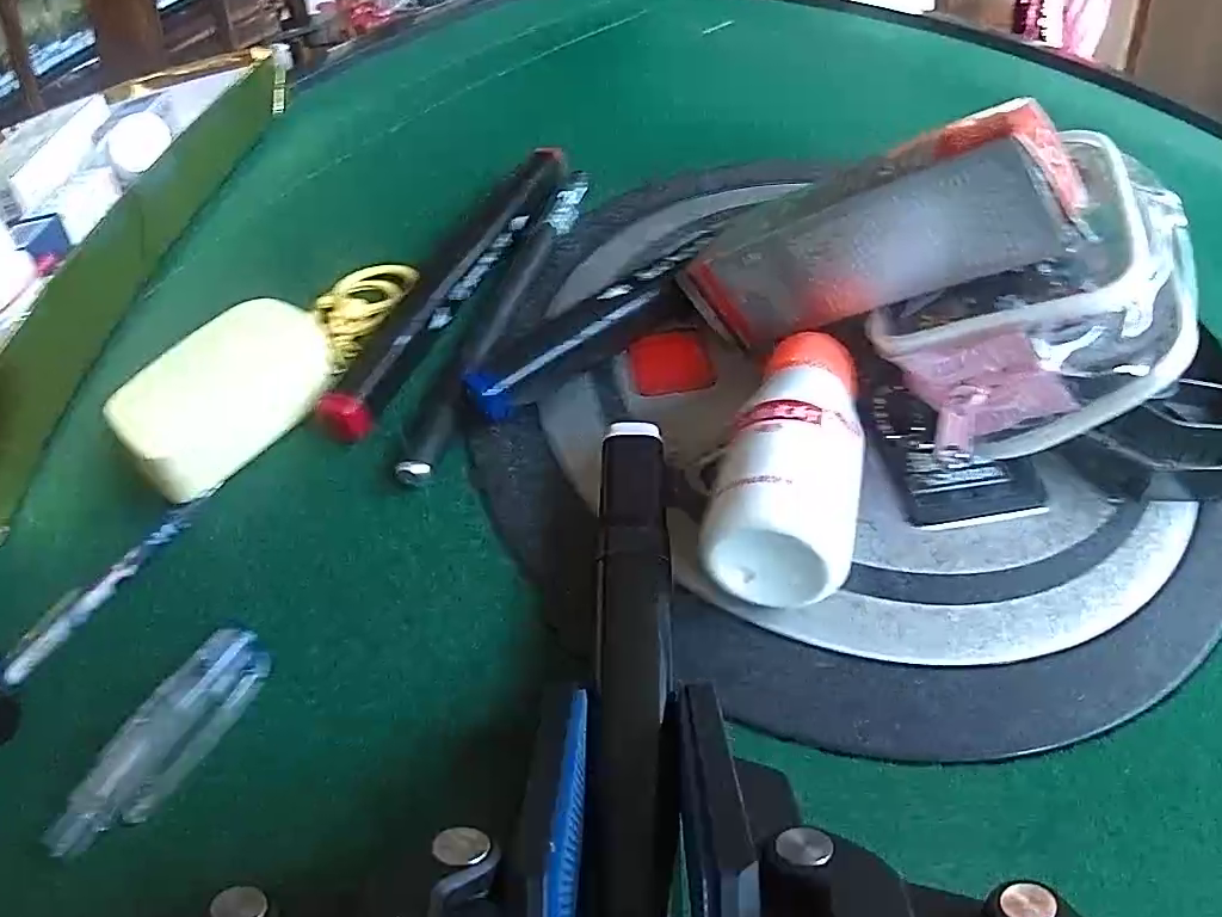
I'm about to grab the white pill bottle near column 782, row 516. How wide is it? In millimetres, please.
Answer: roughly 27 mm
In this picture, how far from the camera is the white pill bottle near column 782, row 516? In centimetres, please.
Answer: roughly 12.7 cm
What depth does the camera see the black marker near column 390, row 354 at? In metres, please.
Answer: roughly 0.185 m
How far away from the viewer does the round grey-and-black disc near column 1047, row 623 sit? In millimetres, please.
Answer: roughly 140 mm
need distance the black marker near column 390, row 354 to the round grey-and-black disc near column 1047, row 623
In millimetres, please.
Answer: roughly 173 mm
